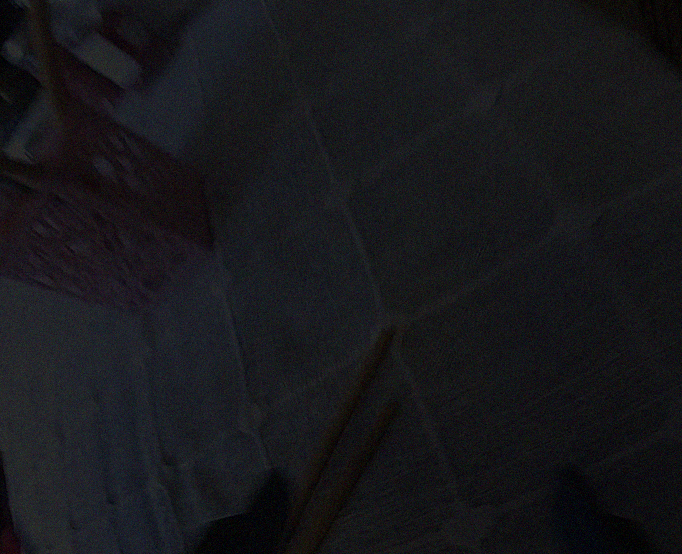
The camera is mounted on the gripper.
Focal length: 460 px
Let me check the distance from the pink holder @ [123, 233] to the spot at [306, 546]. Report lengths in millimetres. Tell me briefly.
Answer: Just about 162 mm.
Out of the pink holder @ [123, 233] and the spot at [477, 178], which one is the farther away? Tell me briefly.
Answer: The pink holder @ [123, 233] is further.
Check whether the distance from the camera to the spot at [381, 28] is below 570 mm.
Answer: Yes.
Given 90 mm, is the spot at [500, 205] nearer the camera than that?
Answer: No.
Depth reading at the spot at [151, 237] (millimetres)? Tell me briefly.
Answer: Somewhere near 217 mm.
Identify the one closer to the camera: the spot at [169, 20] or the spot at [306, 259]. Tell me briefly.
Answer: That would be the spot at [306, 259].
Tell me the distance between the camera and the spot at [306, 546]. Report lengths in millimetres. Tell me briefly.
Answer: Somewhere near 151 mm.
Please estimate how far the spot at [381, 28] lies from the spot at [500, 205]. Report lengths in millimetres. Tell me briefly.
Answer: Approximately 142 mm.
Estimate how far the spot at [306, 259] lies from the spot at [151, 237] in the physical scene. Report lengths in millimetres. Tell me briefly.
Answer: About 83 mm.
